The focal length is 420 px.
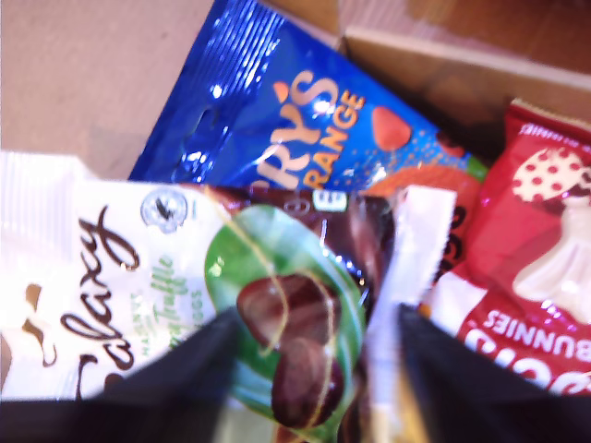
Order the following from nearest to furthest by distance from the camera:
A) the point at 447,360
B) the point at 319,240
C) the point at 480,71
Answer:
the point at 447,360 → the point at 319,240 → the point at 480,71

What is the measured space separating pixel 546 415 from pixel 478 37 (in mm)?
207

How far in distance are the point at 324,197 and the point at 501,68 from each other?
81 millimetres

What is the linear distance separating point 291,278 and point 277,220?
0.017 m

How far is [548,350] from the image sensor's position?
4.73 inches

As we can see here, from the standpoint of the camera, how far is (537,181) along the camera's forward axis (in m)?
0.140

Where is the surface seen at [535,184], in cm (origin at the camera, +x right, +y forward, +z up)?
(7.8, 14.0, 1.4)

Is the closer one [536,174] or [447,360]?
[447,360]

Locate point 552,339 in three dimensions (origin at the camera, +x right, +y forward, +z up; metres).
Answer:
(0.072, 0.120, -0.032)

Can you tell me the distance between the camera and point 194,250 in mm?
123

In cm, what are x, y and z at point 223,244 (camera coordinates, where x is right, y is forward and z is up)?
(-2.3, 12.2, -0.5)

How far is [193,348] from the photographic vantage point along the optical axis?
0.102m

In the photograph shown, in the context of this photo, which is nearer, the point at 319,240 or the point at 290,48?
the point at 319,240

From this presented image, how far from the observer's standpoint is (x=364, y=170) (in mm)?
158

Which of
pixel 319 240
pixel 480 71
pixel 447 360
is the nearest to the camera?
pixel 447 360

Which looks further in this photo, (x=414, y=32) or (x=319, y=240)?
(x=414, y=32)

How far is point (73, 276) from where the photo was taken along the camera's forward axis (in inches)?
5.00

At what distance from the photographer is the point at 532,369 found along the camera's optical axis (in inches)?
4.72

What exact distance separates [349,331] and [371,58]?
0.113m

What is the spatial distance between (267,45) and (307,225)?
0.263 ft

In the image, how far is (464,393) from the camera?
0.279 ft

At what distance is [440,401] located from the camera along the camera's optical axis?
9.8 cm
